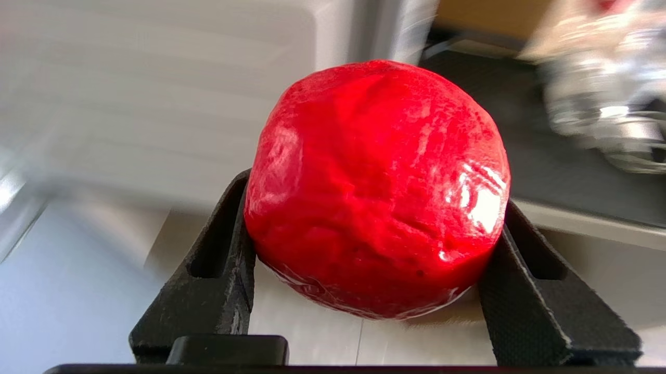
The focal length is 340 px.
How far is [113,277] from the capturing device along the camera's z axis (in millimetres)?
815

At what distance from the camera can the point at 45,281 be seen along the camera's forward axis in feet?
2.07

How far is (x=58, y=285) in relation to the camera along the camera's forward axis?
2.169 feet

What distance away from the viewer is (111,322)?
835 mm

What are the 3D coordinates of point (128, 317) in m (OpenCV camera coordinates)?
(-0.546, 0.357, 0.894)

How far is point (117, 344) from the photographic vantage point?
33.99 inches

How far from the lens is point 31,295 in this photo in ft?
2.00

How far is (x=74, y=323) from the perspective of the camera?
0.72m

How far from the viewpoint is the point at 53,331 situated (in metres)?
0.67

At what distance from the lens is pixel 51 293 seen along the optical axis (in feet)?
2.13
